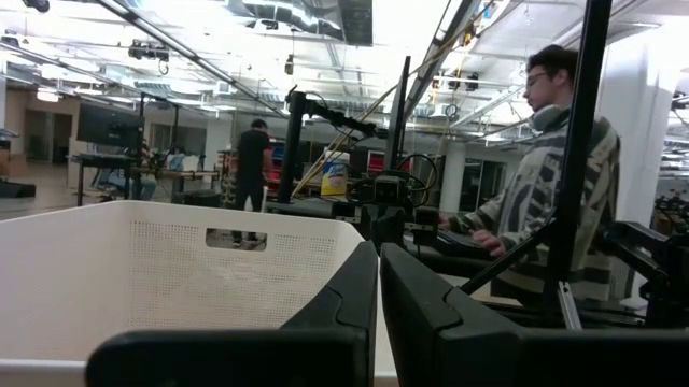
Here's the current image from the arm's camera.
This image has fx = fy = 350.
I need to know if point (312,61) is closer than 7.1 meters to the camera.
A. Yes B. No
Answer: A
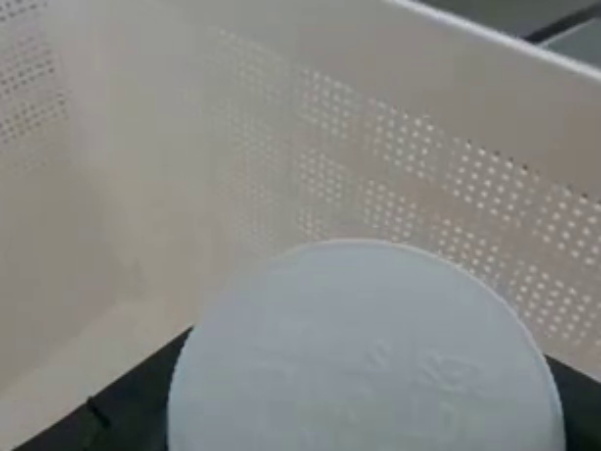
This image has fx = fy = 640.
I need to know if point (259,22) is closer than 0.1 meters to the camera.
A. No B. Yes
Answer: A
